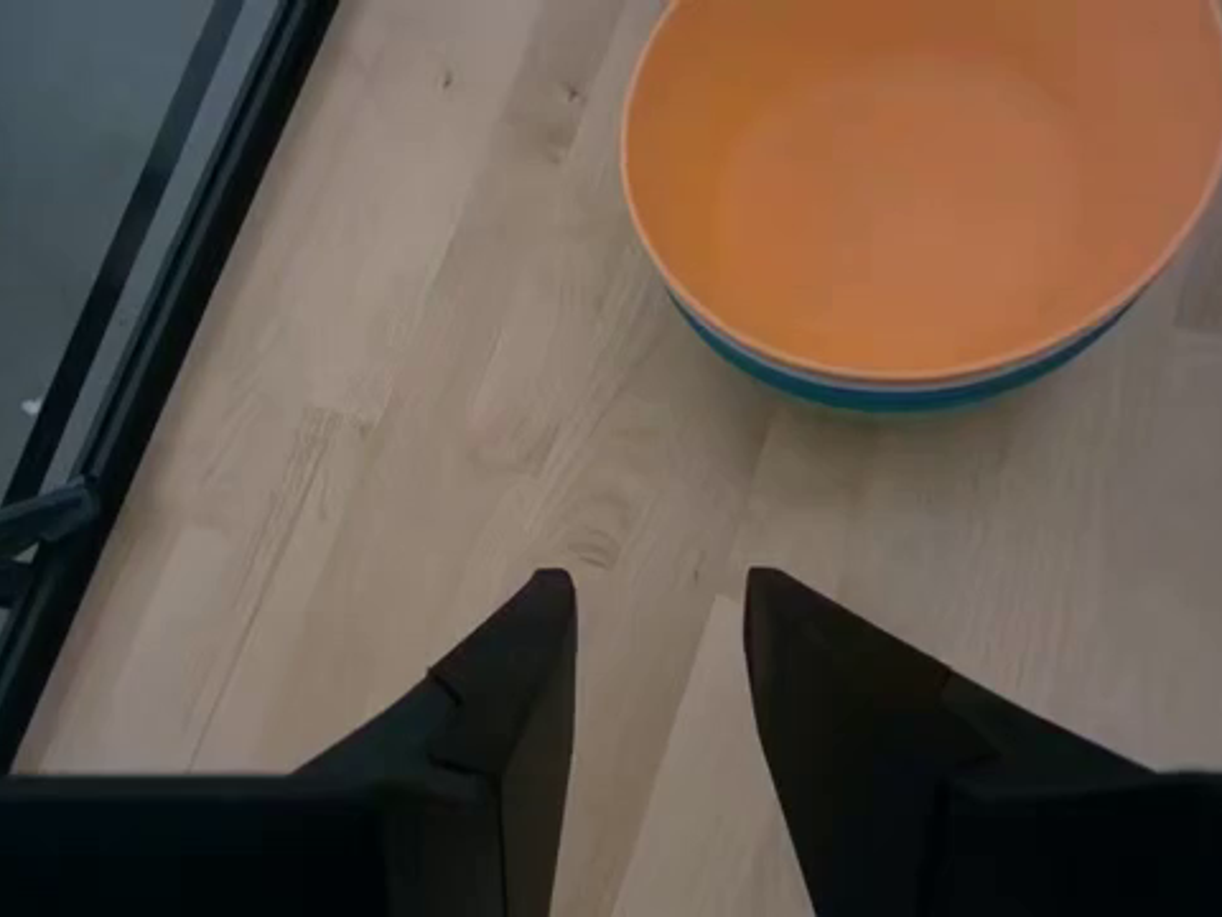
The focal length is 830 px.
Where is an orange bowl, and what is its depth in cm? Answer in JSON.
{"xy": [933, 177], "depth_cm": 27.6}
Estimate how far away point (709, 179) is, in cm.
28.4
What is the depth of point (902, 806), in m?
0.07
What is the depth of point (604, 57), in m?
0.40
